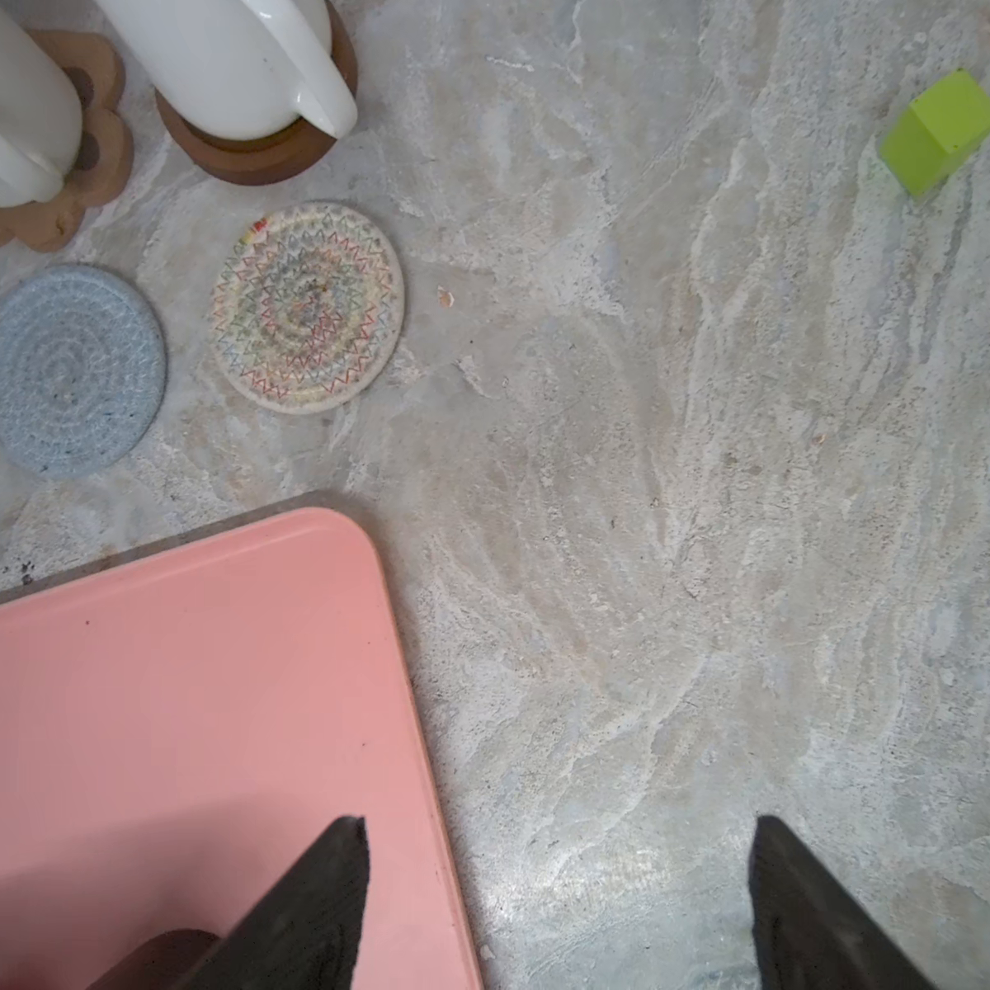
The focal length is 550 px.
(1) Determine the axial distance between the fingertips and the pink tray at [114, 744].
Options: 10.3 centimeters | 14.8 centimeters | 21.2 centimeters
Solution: 14.8 centimeters
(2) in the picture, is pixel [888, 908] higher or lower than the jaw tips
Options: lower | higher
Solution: lower
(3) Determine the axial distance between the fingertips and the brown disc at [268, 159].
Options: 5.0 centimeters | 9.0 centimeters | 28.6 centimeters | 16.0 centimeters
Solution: 28.6 centimeters
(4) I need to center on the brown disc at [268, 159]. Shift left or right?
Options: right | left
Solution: left
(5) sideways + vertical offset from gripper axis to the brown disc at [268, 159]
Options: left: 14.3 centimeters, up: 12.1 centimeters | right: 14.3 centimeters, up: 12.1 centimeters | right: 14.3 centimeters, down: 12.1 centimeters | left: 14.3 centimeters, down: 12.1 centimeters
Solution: left: 14.3 centimeters, up: 12.1 centimeters
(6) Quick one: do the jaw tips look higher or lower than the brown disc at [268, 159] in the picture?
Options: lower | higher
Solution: lower
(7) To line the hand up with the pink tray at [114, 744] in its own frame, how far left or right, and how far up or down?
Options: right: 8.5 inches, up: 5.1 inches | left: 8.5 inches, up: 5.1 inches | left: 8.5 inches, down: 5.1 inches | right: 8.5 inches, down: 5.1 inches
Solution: left: 8.5 inches, down: 5.1 inches
